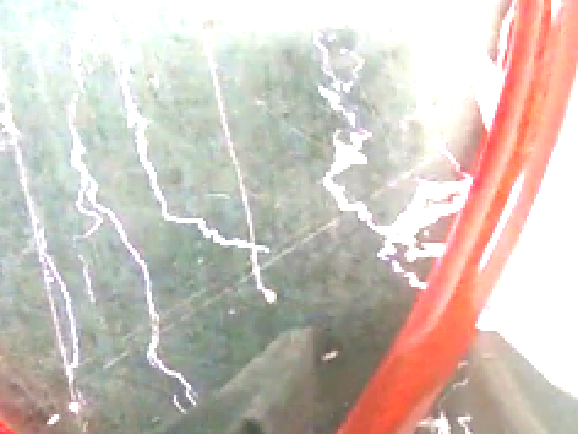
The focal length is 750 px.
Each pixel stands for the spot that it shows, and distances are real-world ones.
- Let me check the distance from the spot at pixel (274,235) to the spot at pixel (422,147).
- 3.4 centimetres
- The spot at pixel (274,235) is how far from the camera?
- 15.0 centimetres
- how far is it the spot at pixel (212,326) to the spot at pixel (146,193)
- 3.0 centimetres
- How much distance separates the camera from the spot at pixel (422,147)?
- 14.4 centimetres
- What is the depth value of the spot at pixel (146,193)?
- 15.1 centimetres
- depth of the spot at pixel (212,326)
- 15.6 centimetres
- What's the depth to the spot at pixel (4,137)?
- 15.1 centimetres
